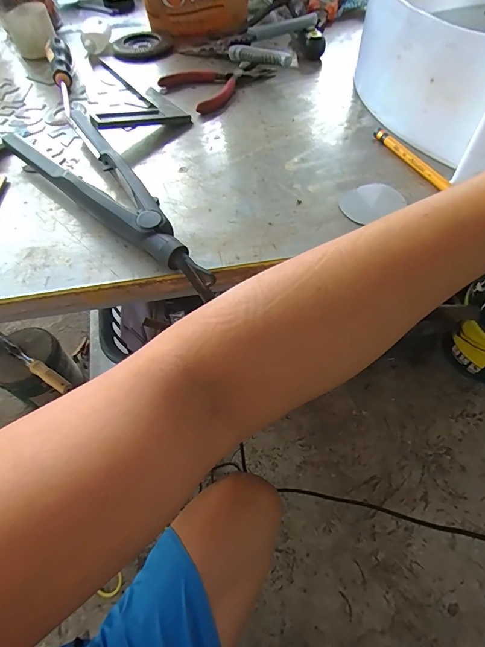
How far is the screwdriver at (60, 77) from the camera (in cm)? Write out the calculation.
Edge pixels: (47, 41), (70, 118)
True span parallel to the image plane ≈ 10.8 cm
Span in pixels = √((70 - 47)² + (118 - 41)²) = 80 px
Focal length ≈ 350 px
Depth = focal length · true span / span in pixels = 350 · 10.8 / 80 = 47.3 cm
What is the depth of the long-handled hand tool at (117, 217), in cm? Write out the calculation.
Edge pixels: (6, 133), (214, 295)
True span parallel to the image plane ≈ 23.8 cm
Span in pixels = √((214 - 6)² + (295 - 133)²) = 264 px
Depth = focal length · true span / span in pixels = 350 · 23.8 / 264 = 31.6 cm
